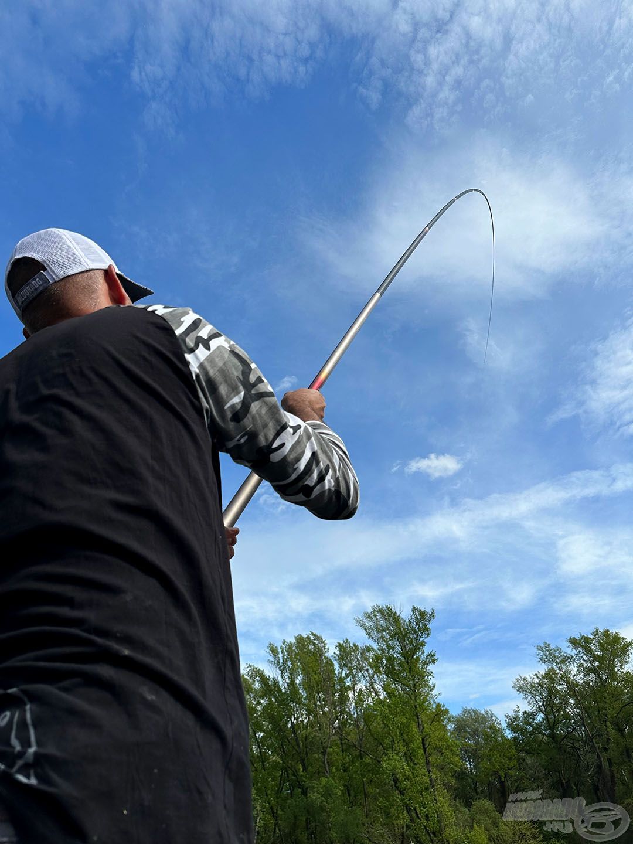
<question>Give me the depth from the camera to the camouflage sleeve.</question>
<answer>About 1.46 meters from the camera.</answer>
